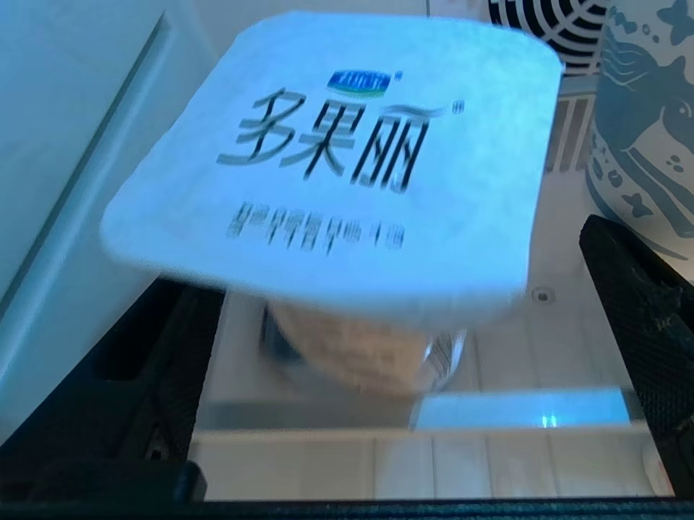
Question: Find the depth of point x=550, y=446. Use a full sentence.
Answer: From the viewpoint of this photo, point x=550, y=446 is 0.226 meters away.

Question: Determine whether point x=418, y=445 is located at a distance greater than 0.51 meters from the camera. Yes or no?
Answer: No.

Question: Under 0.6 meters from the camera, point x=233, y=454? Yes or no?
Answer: Yes.

